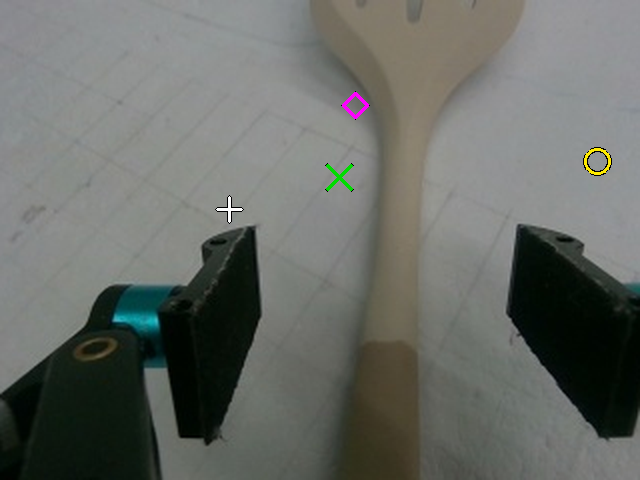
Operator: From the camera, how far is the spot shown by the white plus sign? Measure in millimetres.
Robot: 150
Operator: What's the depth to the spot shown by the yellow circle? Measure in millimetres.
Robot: 141
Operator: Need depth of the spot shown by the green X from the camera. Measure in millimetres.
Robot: 150
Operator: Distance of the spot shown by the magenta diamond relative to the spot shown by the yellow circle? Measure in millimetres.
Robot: 87
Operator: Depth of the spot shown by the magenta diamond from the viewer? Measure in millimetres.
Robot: 165
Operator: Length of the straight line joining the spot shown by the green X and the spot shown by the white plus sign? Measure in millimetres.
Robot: 39
